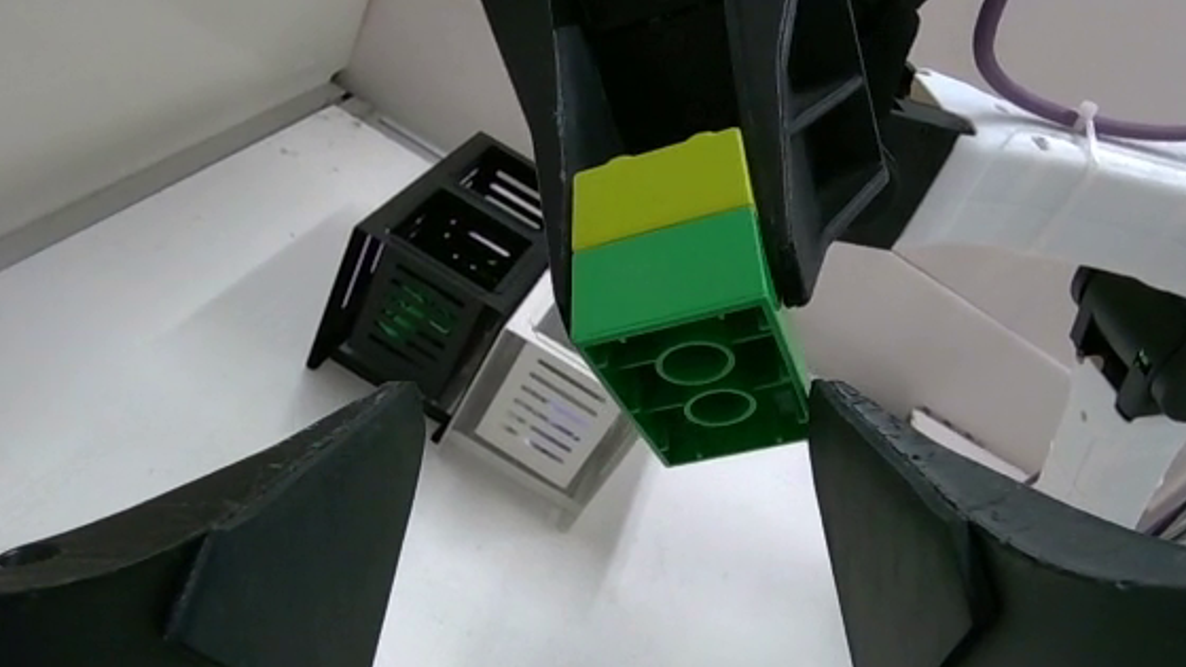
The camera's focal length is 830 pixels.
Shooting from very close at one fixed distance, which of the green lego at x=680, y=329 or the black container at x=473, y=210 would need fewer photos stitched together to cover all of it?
the green lego
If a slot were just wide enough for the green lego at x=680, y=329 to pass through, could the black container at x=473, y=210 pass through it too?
no
